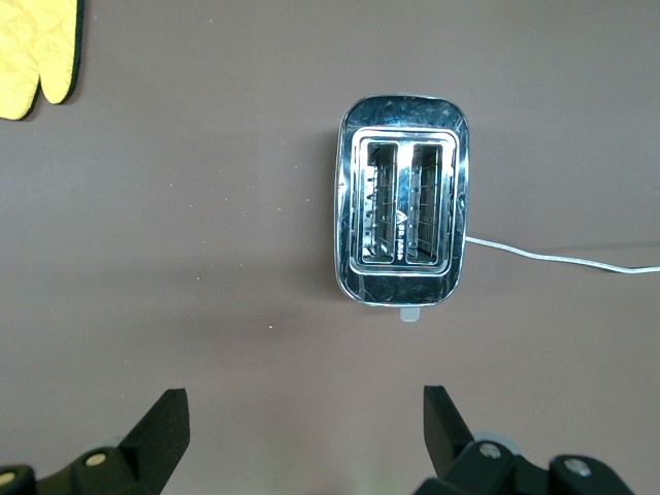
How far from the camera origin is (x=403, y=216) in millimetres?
472

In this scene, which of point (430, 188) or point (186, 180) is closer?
point (430, 188)

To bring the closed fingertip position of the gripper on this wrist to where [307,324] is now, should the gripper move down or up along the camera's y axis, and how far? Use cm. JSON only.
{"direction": "down", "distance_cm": 6.5}

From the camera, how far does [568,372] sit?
0.670 metres

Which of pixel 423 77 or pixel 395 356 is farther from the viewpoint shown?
pixel 395 356

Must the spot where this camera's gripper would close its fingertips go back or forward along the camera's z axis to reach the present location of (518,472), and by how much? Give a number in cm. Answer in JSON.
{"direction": "back", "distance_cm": 6.4}

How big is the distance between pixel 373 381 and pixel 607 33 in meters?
0.658

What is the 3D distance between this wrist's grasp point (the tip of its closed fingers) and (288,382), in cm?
54.2

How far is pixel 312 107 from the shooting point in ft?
2.039

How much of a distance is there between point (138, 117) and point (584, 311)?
78.9 centimetres

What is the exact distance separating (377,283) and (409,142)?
0.168 m

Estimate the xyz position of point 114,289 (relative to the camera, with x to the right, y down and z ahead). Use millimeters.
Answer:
(-361, 67, 657)

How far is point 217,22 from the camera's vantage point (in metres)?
0.607

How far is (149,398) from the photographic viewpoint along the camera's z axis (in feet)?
2.229

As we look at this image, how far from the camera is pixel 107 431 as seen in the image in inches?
27.04

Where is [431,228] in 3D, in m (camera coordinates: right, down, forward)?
(0.123, -0.026, 0.496)

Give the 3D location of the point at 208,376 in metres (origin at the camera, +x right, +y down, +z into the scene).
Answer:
(-0.210, 0.217, 0.675)

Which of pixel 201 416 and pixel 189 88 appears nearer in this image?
pixel 189 88

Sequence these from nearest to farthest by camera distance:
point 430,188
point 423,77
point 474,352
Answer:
point 430,188 < point 423,77 < point 474,352

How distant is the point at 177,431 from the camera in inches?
5.52

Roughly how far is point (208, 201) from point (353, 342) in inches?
13.01

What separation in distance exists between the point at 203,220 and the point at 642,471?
0.865 meters

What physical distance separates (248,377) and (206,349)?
0.278ft

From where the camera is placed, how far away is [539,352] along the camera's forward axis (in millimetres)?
666

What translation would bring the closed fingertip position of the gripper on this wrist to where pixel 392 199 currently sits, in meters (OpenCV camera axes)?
(0.084, -0.121, 0.329)

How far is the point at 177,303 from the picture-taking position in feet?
2.165

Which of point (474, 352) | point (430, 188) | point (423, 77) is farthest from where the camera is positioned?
point (474, 352)
